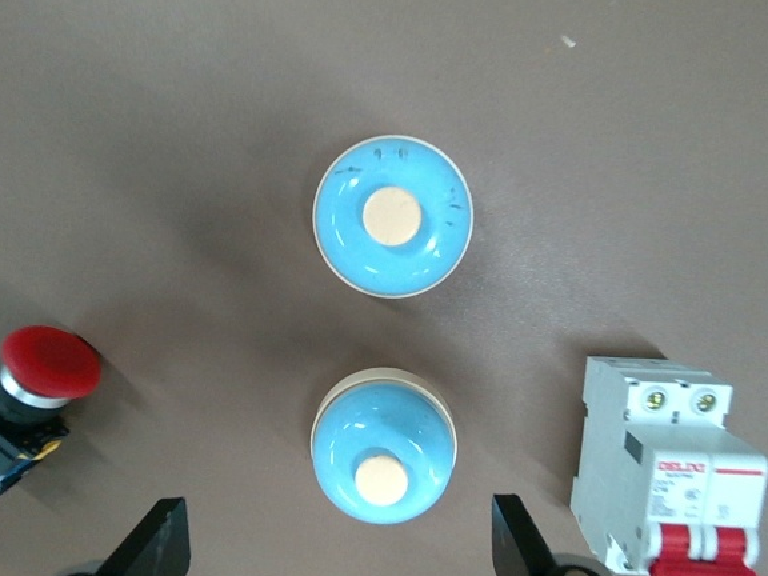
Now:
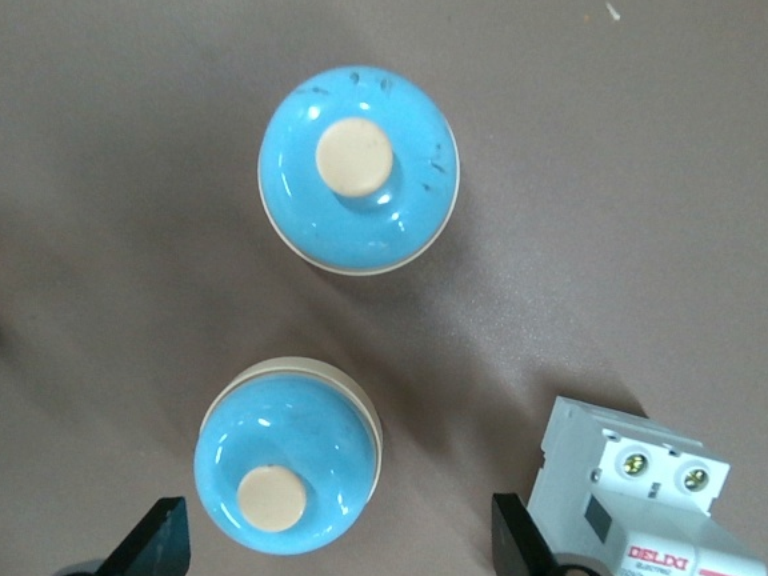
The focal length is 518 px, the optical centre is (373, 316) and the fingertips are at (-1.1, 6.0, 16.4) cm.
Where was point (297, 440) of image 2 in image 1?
[389, 433]
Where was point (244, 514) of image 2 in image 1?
[363, 496]
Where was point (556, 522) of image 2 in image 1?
[605, 456]
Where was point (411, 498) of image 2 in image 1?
[485, 461]
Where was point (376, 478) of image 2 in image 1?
[455, 450]
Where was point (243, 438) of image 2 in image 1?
[348, 439]
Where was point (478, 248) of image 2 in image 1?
[497, 252]
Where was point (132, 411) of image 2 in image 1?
[252, 436]
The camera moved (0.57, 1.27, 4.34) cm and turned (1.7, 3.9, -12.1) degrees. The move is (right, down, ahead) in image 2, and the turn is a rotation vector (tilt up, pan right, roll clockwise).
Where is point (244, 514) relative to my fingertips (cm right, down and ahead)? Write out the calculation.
Same point in image 1: (363, 496)
Lens distortion: small
Corrected for the turn = (363, 496) rotated by (-1.7, -3.9, 12.1) degrees = (288, 505)
Disparity in x = 288 - 244 = 44 px
Pixels from centre = 288 - 373 = -85 px
Depth = (focal length * move right - pixels from centre * move ahead) / disparity = (518 * 0.57 - (-85) * 4.34) / 44 = (295.26 - (-368.9)) / 44 = 664.16 / 44 = 15.1 cm
Right of the camera = (x - centre x) * depth / focal length = (244 - 373) * 15.1 / 518 = -3.8 cm
Down from the camera = (y - centre y) * depth / focal length = (514 - 316) * 15.1 / 518 = 5.8 cm
From the fingertips = (right, down, depth) - fingertips = (-3.8, 5.8, 15.1) - (-1.1, 6.0, 16.4) = (-2.7, -0.2, -1.3) cm
Would closing now pinch that exact spot? maybe
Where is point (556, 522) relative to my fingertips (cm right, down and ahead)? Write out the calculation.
Same point in image 1: (605, 456)
Lens distortion: small
Corrected for the turn = (605, 456) rotated by (-1.7, -3.9, 12.1) degrees = (531, 510)
Disparity in x = 531 - 556 = -25 px
Pixels from centre = 531 - 373 = 158 px
Depth = (focal length * move right - pixels from centre * move ahead) / disparity = (518 * 0.57 - 158 * 4.34) / (-25) = (295.26 - 685.72) / (-25) = -390.46 / (-25) = 15.6 cm
Right of the camera = (x - centre x) * depth / focal length = (556 - 373) * 15.6 / 518 = 5.5 cm
Down from the camera = (y - centre y) * depth / focal length = (522 - 316) * 15.6 / 518 = 6.2 cm
From the fingertips = (right, down, depth) - fingertips = (5.5, 6.2, 15.6) - (-1.1, 6.0, 16.4) = (6.6, 0.2, -0.8) cm
Would closing now pinch that exact spot? no
